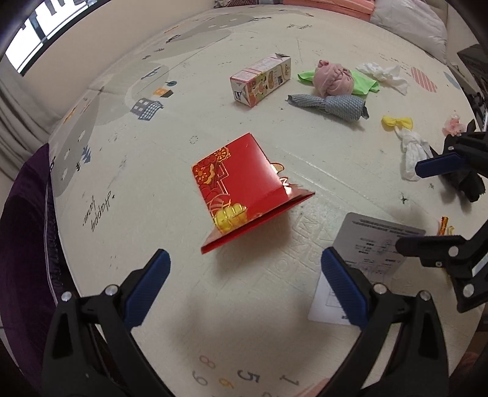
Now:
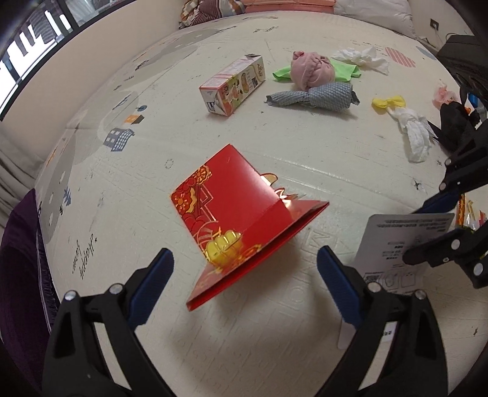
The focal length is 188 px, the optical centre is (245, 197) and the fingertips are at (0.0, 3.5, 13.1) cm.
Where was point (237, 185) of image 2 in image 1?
[250, 168]
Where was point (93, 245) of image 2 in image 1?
[110, 201]
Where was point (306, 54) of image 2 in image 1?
[330, 64]
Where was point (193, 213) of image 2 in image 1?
[209, 184]
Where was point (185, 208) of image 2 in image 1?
[203, 179]
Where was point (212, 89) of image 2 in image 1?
[241, 81]
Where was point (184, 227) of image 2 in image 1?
[200, 195]
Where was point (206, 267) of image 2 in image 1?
[213, 230]
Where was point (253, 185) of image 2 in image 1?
[263, 171]
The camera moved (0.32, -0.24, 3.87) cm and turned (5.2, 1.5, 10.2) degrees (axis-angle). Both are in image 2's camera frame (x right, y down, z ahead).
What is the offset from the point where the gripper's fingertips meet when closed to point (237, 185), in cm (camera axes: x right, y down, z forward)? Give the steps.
In image 1: (250, 168)
Lens distortion: small
Without the rotation = (250, 168) rotated by (-5.2, -1.5, -10.2) degrees = (241, 185)
Shift in x = 241 - 237 = 4 px, too small to triangulate
Depth ≈ 17.6 cm
Right of the camera = (x - centre x) * depth / focal length = (237 - 245) * 17.6 / 188 = -0.7 cm
Down from the camera = (y - centre y) * depth / focal length = (185 - 197) * 17.6 / 188 = -1.1 cm
Offset = (right, down, depth) - fingertips = (-0.7, -1.1, 17.6) - (0.0, 3.5, 13.1) = (-0.7, -4.6, 4.5) cm
Would closing now pinch that exact spot? no
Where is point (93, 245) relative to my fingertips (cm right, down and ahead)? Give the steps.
In image 1: (110, 201)
Lens distortion: too large to triangulate
Depth ≈ 20.9 cm
Right of the camera ≈ -23.1 cm
Down from the camera ≈ 7.2 cm
Offset = (right, down, depth) - fingertips = (-23.1, 7.2, 20.9) - (0.0, 3.5, 13.1) = (-23.1, 3.7, 7.8) cm
Would closing now pinch that exact spot? no
